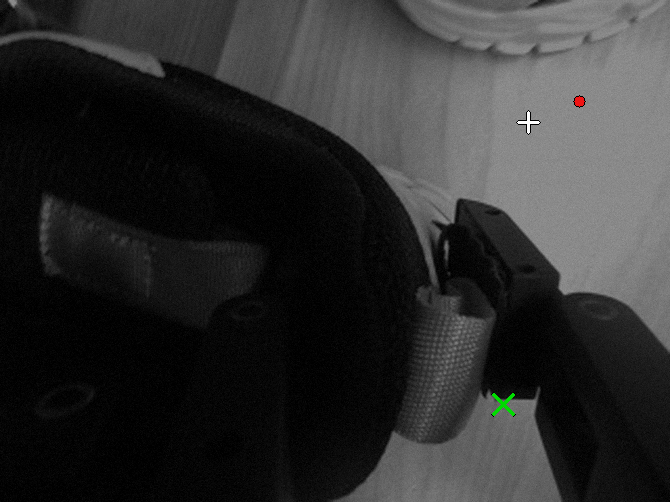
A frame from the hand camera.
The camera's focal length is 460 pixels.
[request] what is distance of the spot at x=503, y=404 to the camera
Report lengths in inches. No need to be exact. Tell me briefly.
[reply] In camera coordinates, the spot at x=503, y=404 has a depth of 7 inches.
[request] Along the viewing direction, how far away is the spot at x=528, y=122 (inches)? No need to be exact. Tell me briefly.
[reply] In this image, the depth of the spot at x=528, y=122 is roughly 6 inches.
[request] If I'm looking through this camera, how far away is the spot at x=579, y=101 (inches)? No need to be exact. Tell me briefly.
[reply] The depth of the spot at x=579, y=101 is 6 inches.
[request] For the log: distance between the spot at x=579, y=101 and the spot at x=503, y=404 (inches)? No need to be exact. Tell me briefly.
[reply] The distance from the spot at x=579, y=101 to the spot at x=503, y=404 is 4 inches.
